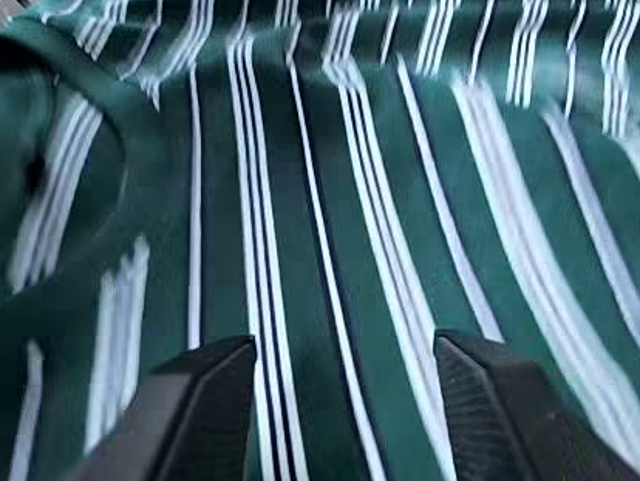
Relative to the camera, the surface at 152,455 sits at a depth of 2.4 inches.
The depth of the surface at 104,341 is 5.5 inches.
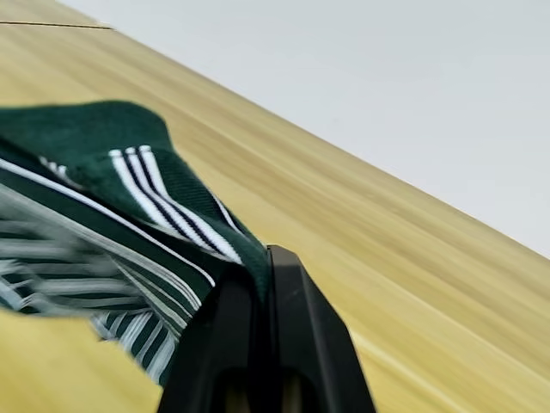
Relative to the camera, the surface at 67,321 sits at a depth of 8.5 inches.
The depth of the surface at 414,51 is 17.3 inches.
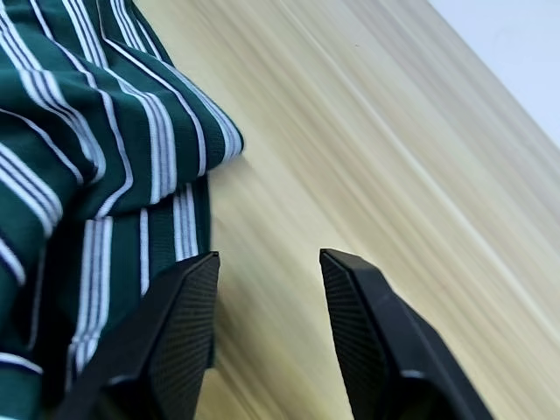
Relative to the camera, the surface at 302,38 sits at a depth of 9.3 inches.
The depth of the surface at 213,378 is 4.2 inches.
